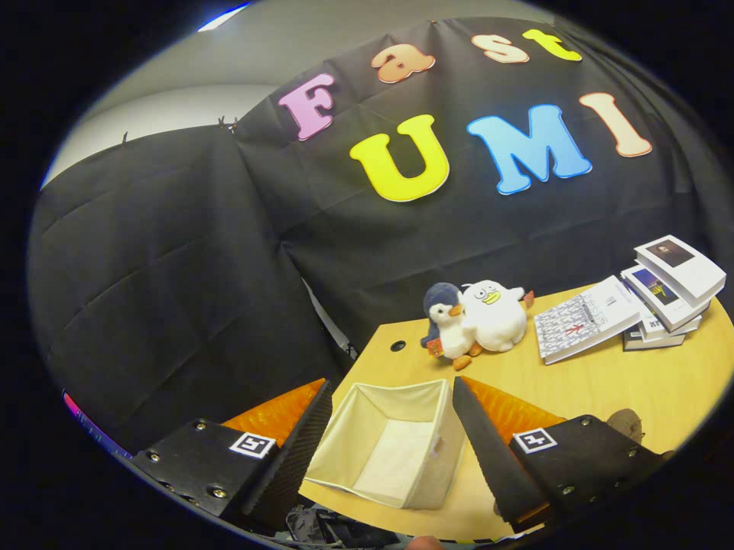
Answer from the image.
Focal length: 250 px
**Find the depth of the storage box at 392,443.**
About 40.0 centimeters

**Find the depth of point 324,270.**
About 105.6 centimeters

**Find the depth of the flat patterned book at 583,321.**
About 38.0 centimeters

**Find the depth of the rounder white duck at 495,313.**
About 50.5 centimeters

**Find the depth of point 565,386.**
About 32.6 centimeters

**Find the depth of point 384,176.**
About 80.7 centimeters

